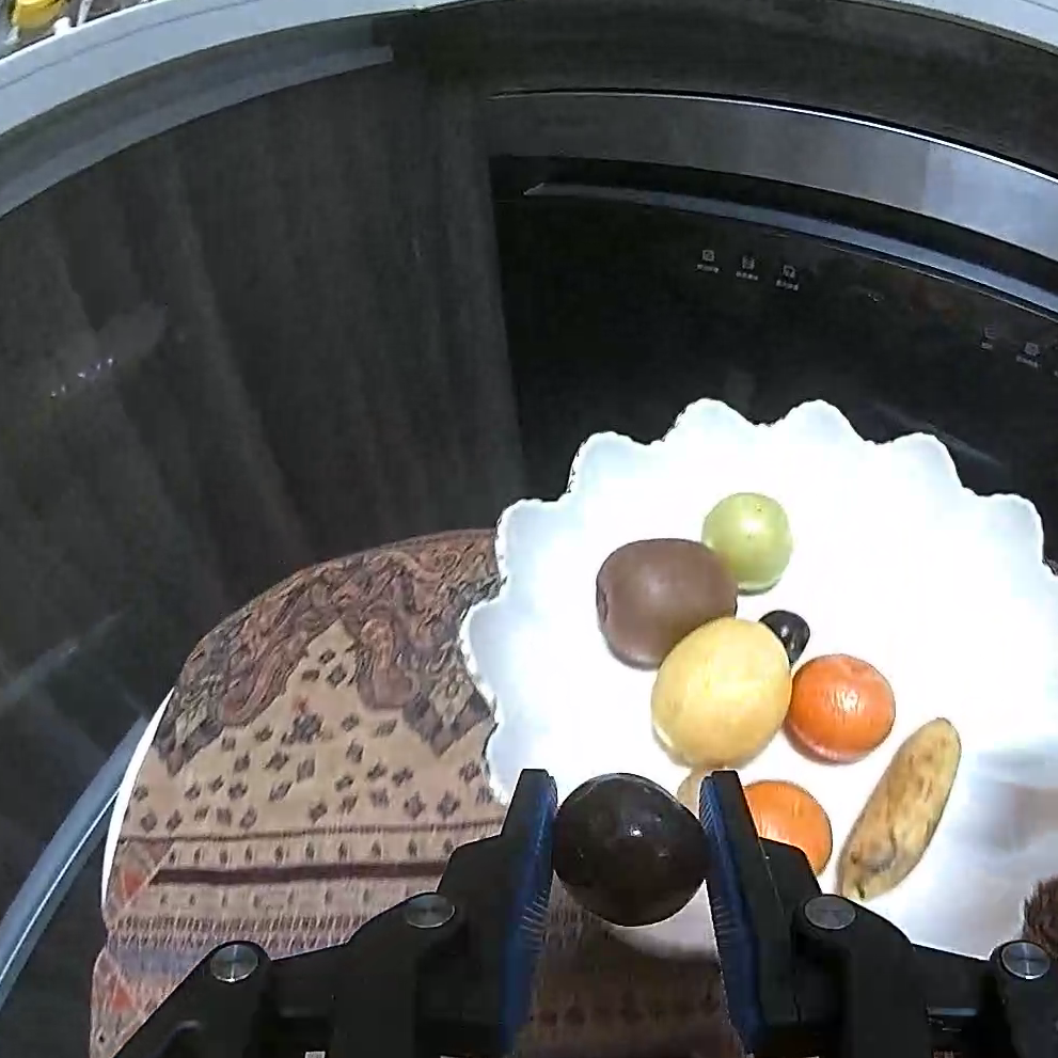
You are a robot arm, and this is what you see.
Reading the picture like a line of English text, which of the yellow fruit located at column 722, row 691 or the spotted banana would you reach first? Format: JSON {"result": "the yellow fruit"}
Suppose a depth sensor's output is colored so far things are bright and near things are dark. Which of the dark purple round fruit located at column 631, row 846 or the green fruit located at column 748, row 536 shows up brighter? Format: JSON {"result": "the green fruit"}
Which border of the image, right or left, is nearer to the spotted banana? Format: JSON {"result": "right"}
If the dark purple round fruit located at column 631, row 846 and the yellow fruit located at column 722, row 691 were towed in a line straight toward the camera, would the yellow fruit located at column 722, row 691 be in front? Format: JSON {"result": "no"}
